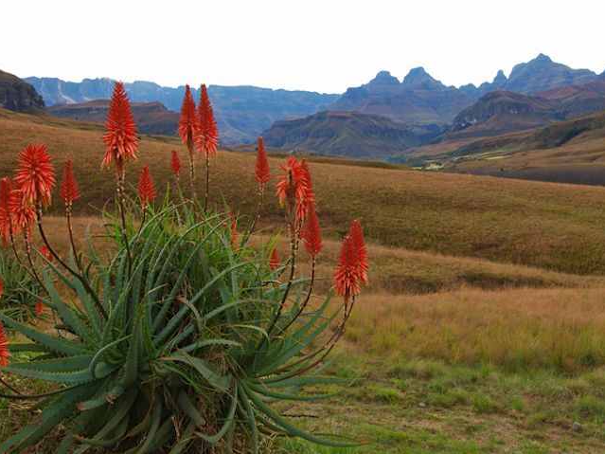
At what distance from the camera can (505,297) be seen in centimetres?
1590

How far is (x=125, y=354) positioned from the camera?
3068mm

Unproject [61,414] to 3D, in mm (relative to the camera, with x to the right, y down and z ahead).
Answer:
(-1505, 1170, 2899)

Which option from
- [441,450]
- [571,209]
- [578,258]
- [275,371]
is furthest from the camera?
[571,209]

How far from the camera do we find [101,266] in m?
3.67

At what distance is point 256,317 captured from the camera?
3.61m

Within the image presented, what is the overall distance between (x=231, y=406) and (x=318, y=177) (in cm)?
4043

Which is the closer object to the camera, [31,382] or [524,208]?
[31,382]

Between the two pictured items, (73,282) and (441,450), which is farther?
(441,450)

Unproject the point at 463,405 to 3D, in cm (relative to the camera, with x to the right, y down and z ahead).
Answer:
(256, 283, 722)

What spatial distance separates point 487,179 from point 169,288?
47900 mm

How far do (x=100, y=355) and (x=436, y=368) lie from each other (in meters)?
7.06

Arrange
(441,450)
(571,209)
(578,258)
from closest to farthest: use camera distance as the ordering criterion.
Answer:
(441,450)
(578,258)
(571,209)

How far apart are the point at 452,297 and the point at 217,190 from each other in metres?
23.9

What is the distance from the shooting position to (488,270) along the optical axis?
2313cm

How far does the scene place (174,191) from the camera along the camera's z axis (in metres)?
33.0

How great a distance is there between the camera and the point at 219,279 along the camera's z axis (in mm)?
3201

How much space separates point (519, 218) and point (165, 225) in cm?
3512

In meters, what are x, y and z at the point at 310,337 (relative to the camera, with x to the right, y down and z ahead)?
(0.06, 0.88, 3.65)

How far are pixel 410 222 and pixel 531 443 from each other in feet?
91.9

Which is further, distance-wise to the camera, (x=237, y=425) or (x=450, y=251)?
(x=450, y=251)

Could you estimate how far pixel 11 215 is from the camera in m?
3.40

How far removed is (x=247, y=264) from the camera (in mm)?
3584
